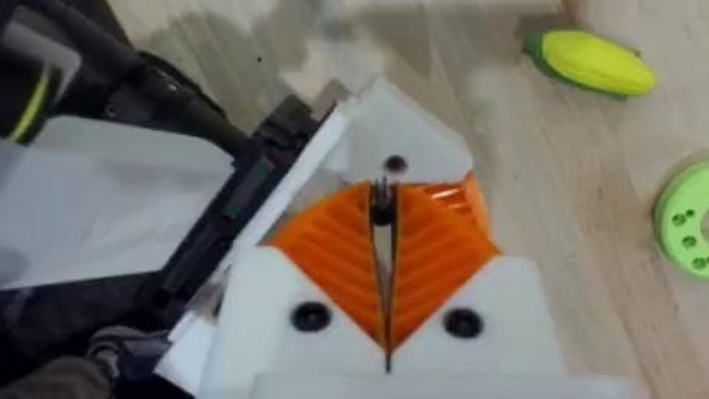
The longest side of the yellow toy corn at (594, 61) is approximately 9 cm.
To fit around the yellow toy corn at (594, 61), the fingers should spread 3 cm.
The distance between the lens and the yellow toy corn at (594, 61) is 36 cm.
